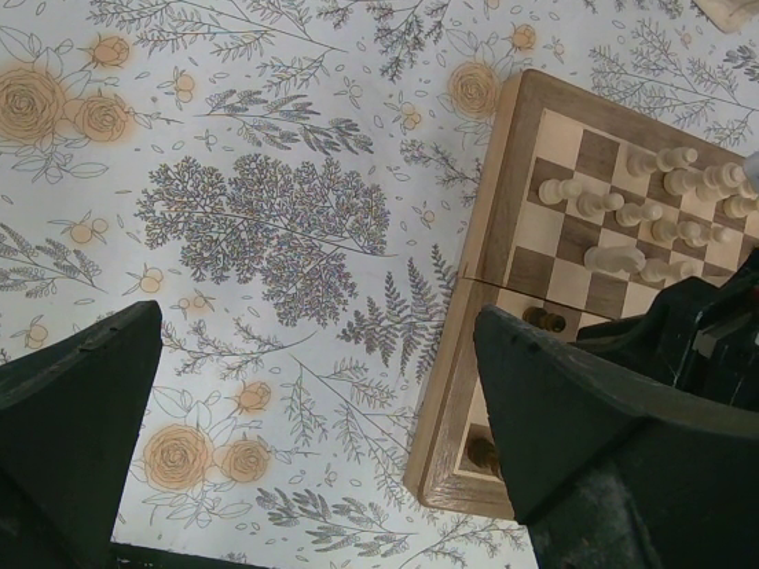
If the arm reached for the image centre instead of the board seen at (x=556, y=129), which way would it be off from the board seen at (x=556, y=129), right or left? left
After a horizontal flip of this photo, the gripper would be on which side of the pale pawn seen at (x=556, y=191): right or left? right
